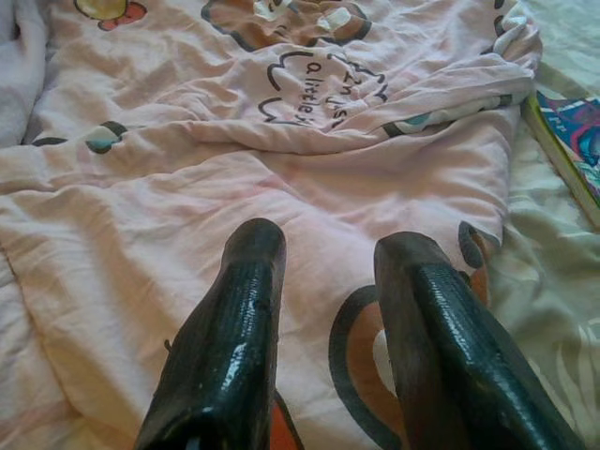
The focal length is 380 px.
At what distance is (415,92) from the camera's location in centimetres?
30.3

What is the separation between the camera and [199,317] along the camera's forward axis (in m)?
0.066

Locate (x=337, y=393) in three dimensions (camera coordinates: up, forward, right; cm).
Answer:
(-8.6, 19.4, 1.9)

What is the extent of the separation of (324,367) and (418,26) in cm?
39.1

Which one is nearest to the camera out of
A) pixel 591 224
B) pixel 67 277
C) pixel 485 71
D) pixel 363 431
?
pixel 363 431

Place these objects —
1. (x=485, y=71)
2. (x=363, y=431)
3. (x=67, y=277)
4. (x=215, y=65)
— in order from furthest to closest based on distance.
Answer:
(x=215, y=65), (x=485, y=71), (x=67, y=277), (x=363, y=431)

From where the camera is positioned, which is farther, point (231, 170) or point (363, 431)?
point (231, 170)

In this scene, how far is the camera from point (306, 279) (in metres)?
0.221

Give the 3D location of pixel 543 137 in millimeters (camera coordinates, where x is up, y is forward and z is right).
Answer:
(78, 329, 212)

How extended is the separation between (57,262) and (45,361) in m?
0.057

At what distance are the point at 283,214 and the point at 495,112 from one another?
0.636ft

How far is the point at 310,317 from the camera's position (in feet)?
0.688

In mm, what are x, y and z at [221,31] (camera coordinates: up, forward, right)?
(220, 425, -90)

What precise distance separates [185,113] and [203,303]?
303mm

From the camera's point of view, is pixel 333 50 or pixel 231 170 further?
pixel 333 50

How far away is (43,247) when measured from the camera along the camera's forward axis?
0.235 m

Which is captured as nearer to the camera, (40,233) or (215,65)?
(40,233)

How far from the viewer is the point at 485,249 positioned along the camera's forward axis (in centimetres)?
21.5

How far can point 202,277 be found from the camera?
230 millimetres

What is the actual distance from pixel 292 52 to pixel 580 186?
29.2 centimetres

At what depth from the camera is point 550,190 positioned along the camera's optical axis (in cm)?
29.6

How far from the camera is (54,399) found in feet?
0.662

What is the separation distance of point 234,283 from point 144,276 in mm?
178
